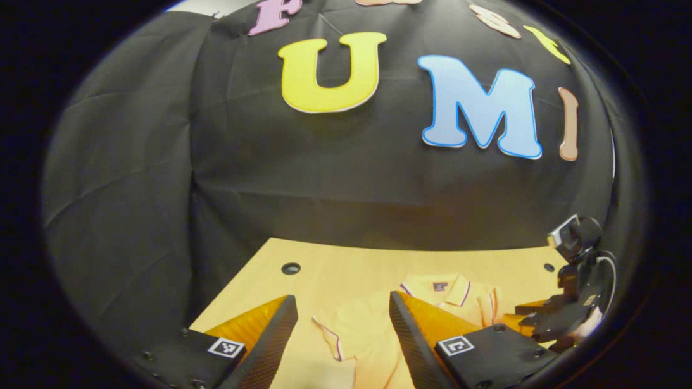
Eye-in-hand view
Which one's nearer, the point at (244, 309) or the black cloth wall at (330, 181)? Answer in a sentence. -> Of the black cloth wall at (330, 181) and the point at (244, 309), the one nearer the lens is the point at (244, 309).
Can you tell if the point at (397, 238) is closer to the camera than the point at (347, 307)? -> no
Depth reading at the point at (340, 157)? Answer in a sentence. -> The z-distance from the camera to the point at (340, 157) is 0.589 metres.
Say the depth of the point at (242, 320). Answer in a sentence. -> Looking through the camera, the point at (242, 320) is about 0.088 metres away.
